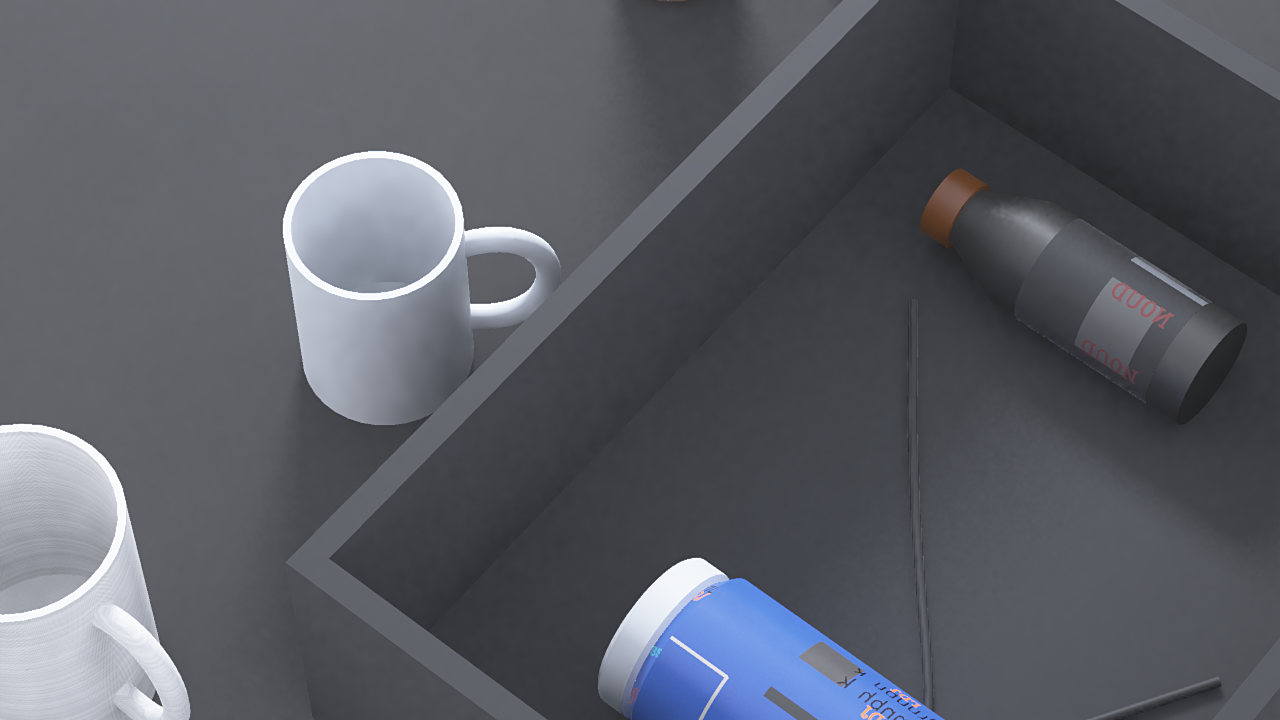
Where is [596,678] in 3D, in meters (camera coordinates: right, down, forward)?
(-0.017, 0.122, 1.421)

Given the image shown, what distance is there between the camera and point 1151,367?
1.45 metres

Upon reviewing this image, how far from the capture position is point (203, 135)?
5.138 feet

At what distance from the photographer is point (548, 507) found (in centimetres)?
146.2

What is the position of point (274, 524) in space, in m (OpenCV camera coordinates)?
(-0.144, 0.065, 1.465)

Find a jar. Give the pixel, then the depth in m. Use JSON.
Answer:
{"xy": [736, 659], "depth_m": 1.343}

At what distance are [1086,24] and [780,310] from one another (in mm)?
169

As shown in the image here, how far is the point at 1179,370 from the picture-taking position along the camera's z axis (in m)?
1.45

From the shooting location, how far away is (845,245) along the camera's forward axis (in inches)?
60.15

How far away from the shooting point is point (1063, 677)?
142.0 cm

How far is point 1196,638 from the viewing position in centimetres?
142.9

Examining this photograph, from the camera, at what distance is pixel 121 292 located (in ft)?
5.00

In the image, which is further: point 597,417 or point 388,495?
point 597,417

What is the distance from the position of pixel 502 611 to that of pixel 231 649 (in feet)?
0.34

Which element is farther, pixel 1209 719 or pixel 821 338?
pixel 821 338

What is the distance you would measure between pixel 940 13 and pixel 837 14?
0.08 meters

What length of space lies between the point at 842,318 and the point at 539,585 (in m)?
0.17
